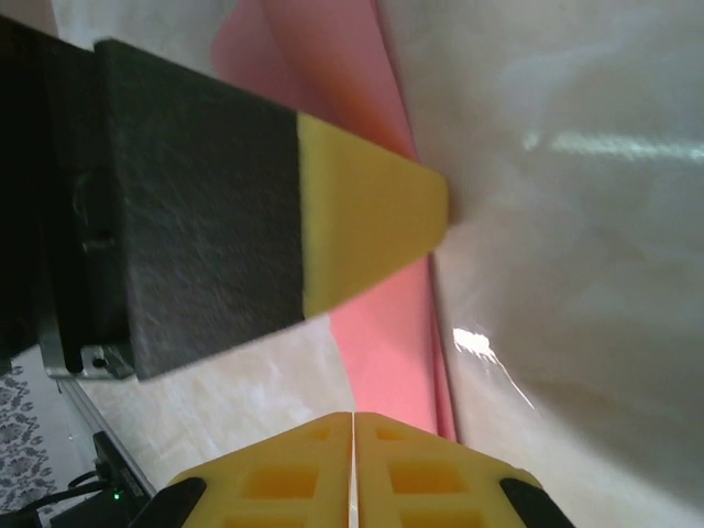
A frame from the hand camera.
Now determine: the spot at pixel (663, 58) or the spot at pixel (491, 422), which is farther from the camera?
It would be the spot at pixel (491, 422).

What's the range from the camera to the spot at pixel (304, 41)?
I'd estimate 11.7 centimetres.

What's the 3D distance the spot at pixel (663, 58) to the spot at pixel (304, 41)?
Approximately 8.5 centimetres.

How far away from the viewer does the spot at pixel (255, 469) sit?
That's 6.8 centimetres.

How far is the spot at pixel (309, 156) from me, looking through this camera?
The depth is 6.0 centimetres.

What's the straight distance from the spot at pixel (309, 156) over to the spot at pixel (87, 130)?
My estimate is 3.3 centimetres.

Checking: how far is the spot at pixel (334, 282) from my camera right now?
The camera is 6.6 centimetres from the spot at pixel (334, 282).

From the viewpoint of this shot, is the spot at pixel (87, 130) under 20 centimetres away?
Yes

